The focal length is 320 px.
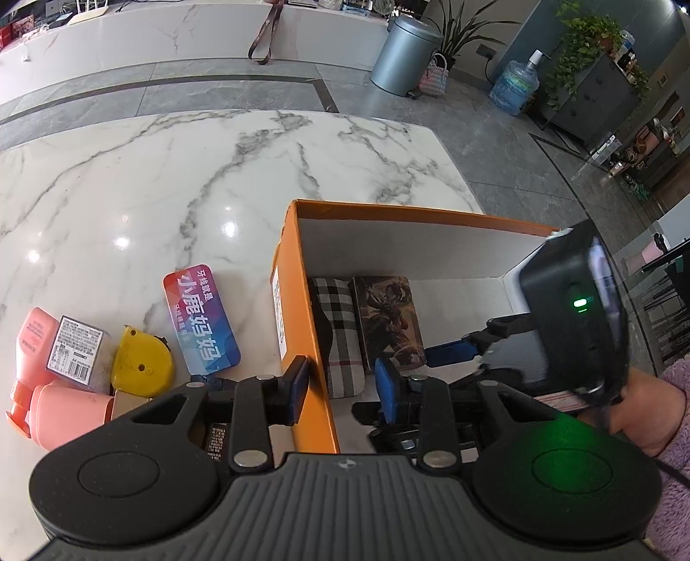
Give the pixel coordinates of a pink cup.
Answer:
[69,409]

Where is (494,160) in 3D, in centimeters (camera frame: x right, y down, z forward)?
(74.3, -63.5, 140.4)

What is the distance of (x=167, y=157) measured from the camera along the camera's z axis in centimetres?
31.9

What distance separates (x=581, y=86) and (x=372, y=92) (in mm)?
1817

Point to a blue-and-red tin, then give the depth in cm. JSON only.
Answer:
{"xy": [200, 319], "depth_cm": 23.9}

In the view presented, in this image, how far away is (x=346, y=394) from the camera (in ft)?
0.80

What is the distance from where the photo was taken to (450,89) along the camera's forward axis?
172.2 cm

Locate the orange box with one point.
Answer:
(301,337)

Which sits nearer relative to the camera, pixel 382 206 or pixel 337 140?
pixel 382 206

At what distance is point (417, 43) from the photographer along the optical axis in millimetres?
1139

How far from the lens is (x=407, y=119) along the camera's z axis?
1305 millimetres

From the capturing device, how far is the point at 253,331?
0.870ft

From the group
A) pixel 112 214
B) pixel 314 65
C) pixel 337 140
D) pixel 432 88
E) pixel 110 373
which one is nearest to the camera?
pixel 110 373

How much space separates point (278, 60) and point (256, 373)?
5.193 ft

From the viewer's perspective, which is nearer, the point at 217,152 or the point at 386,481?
the point at 386,481

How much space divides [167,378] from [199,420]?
16.4cm

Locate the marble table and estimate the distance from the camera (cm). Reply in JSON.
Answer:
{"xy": [172, 181], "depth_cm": 30.6}

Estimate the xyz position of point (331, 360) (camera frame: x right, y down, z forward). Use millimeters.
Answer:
(-12, 58, 250)

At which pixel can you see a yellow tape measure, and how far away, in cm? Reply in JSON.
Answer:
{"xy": [142, 362], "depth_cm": 20.3}

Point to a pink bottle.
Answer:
(34, 340)

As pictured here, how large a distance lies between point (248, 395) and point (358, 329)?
0.19m

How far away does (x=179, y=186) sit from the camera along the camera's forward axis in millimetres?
307

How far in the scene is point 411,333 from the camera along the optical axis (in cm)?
28.2
